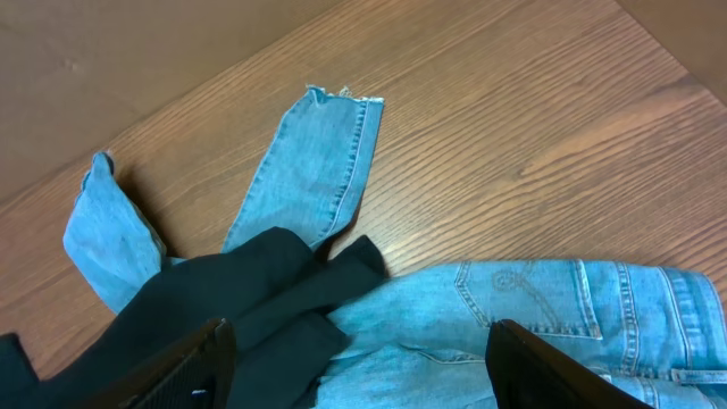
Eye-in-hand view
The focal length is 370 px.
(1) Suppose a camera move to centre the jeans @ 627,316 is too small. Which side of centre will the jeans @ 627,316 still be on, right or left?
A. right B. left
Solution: A.
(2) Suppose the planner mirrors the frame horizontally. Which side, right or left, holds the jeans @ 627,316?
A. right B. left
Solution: B.
